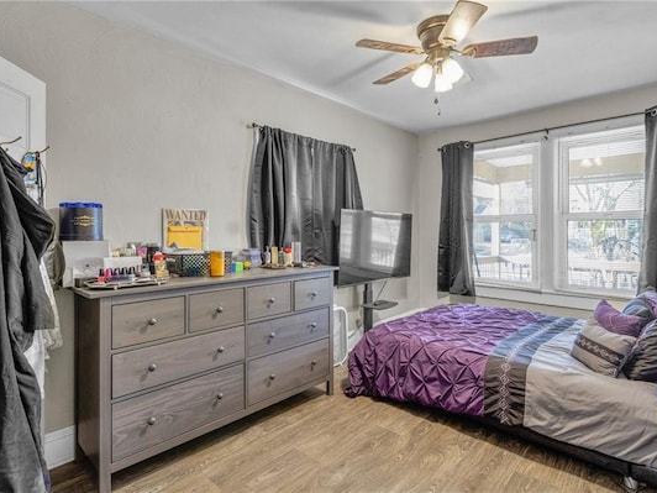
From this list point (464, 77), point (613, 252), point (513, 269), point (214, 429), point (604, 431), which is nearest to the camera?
point (604, 431)

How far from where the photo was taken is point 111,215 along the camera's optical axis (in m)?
2.23

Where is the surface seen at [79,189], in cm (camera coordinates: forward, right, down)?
(212, -137, -32)

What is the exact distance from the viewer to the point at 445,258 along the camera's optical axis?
4249 mm

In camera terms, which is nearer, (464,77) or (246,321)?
(246,321)

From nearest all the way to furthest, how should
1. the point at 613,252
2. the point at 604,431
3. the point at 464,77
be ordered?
1. the point at 604,431
2. the point at 464,77
3. the point at 613,252

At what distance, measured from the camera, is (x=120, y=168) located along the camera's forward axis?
226 centimetres

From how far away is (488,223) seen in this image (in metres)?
4.11

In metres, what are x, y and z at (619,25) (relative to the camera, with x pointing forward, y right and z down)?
(2.12, 1.77, -1.35)

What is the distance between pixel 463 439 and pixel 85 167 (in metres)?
2.70

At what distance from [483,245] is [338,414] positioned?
8.71ft

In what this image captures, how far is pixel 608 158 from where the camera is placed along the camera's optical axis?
3316 mm

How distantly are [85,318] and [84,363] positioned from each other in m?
0.25

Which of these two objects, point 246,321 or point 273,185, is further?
point 273,185

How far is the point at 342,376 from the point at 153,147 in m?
2.29

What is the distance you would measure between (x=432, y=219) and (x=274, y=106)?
2.41m

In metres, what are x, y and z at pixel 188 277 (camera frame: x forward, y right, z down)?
(2.19, -0.81, 0.18)

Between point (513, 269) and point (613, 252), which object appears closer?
point (613, 252)

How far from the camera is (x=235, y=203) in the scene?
2.83 m

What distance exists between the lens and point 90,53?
7.10 ft

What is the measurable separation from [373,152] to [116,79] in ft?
8.16

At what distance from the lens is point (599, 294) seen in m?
3.32

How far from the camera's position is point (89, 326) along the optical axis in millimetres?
1864
